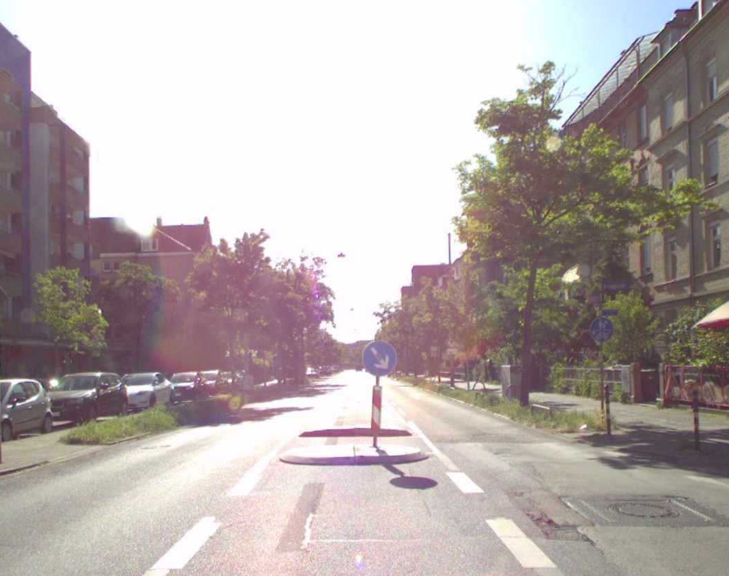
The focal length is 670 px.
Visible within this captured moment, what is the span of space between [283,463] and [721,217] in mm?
26274

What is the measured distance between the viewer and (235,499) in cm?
764

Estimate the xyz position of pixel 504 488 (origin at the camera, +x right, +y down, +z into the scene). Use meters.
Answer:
(1.67, 2.42, 8.14)

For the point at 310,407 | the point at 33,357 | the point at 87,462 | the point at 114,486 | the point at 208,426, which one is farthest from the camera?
the point at 33,357

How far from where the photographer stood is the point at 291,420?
19.7m

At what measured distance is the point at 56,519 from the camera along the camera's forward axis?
681 cm

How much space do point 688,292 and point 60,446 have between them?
28427 millimetres

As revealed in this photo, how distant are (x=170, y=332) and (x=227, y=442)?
1701 inches

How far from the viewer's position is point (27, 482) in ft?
29.8

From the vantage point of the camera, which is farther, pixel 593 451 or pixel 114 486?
pixel 593 451

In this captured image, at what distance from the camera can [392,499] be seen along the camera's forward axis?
758cm

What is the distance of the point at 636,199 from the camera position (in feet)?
61.1

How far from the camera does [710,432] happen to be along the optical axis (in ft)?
46.7

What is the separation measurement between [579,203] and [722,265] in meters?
13.2

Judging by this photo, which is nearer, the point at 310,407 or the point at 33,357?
the point at 310,407

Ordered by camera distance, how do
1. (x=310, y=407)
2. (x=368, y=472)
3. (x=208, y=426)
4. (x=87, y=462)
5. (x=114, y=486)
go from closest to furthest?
(x=114, y=486) → (x=368, y=472) → (x=87, y=462) → (x=208, y=426) → (x=310, y=407)

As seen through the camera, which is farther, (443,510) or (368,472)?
(368,472)

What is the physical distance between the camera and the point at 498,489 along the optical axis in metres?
7.91

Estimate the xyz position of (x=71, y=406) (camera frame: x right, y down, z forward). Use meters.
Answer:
(-8.84, 3.49, 19.37)

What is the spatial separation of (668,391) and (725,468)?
1204cm

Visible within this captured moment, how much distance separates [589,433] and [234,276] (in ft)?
65.2

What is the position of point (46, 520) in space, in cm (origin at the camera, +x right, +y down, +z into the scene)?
(-345, 246, 684)

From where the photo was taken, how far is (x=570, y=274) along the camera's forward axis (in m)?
45.5
